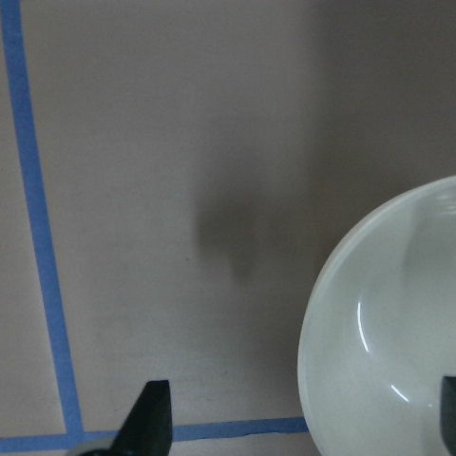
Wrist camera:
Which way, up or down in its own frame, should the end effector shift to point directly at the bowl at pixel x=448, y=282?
up

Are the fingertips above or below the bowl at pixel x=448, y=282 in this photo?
below

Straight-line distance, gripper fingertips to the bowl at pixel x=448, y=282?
11.8 cm

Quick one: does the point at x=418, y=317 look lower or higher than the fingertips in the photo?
higher

